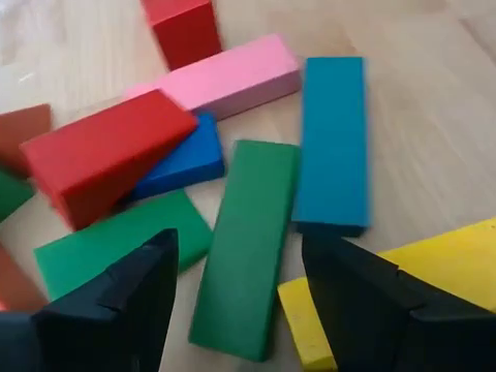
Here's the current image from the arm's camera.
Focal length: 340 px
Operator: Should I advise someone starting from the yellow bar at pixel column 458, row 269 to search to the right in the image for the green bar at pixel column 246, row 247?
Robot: no
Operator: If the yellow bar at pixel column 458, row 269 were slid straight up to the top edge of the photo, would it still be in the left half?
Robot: no
